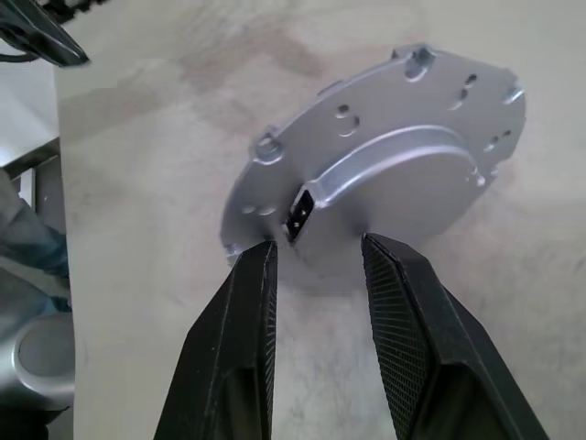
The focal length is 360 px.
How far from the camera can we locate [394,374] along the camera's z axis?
0.07 metres

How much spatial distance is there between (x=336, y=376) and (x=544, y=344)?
3.36 inches

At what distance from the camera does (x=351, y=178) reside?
3.39 inches

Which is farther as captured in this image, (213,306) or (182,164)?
(182,164)

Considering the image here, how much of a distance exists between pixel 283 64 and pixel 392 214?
23.2 centimetres

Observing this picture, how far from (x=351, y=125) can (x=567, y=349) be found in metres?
0.13

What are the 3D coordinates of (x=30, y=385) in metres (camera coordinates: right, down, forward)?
(-0.235, 0.150, 0.322)

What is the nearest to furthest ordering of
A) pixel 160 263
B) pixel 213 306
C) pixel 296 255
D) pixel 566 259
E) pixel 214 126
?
pixel 213 306, pixel 296 255, pixel 566 259, pixel 160 263, pixel 214 126

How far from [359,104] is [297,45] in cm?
25.5

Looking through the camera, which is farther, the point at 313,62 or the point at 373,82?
the point at 313,62

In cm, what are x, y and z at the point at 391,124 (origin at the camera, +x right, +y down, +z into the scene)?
(2.4, -2.3, 8.6)

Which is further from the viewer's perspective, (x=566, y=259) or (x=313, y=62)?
(x=313, y=62)

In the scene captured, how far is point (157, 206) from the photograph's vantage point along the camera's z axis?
0.24 meters

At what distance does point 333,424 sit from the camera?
0.488ft

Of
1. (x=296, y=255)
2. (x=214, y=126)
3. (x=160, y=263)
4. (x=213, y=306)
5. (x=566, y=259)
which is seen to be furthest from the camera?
(x=214, y=126)

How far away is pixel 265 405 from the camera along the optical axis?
0.207ft

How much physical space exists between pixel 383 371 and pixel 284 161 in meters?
0.05

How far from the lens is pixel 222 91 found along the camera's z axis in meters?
0.29

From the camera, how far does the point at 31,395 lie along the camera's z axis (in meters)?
0.32

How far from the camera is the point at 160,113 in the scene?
0.986ft

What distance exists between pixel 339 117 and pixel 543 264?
0.446ft

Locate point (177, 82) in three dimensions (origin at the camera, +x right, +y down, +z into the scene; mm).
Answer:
(-100, -123, 320)

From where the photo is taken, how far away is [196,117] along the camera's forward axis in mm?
285
